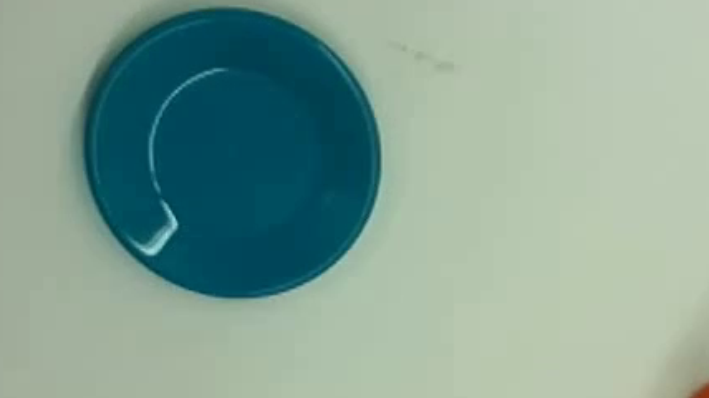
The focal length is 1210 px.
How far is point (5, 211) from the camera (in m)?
0.420
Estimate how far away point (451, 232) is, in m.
0.439
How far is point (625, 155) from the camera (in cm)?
43.6
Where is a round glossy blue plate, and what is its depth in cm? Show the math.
Pixel: (231, 118)
Edges: (85, 153), (378, 153)
Span in the image = 378 − 85 = 293 px
Actual span ≈ 9.8 cm
Distance = focal length × actual span ÷ span in the image = 1210 × 9.8 ÷ 293 = 40.5 cm
